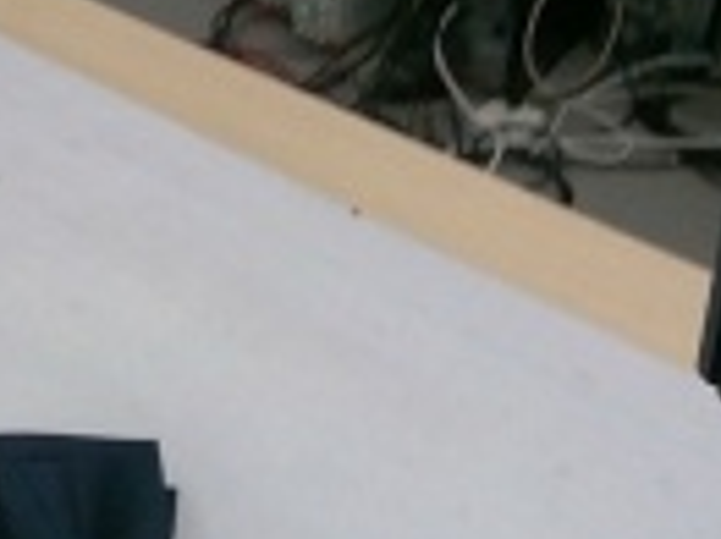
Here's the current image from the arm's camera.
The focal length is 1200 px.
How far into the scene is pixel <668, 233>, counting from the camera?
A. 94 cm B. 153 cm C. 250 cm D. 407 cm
B

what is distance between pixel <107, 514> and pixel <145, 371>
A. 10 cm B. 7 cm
B

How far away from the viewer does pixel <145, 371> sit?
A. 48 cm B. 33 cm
B

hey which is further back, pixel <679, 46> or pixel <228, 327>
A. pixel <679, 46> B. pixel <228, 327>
A

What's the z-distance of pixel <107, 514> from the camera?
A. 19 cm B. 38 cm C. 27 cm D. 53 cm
C

